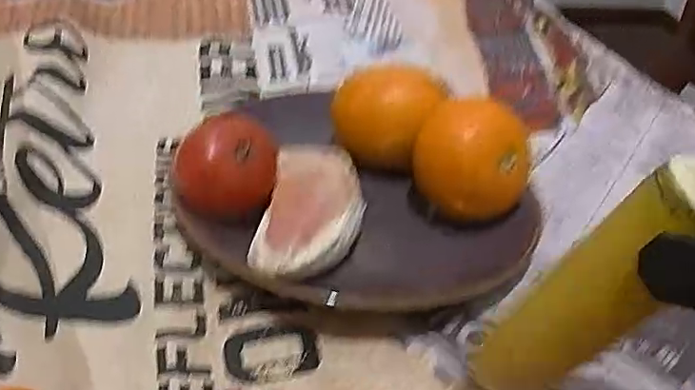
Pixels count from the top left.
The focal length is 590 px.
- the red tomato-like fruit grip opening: 4.6cm
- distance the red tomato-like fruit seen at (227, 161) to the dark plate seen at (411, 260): 9.9cm
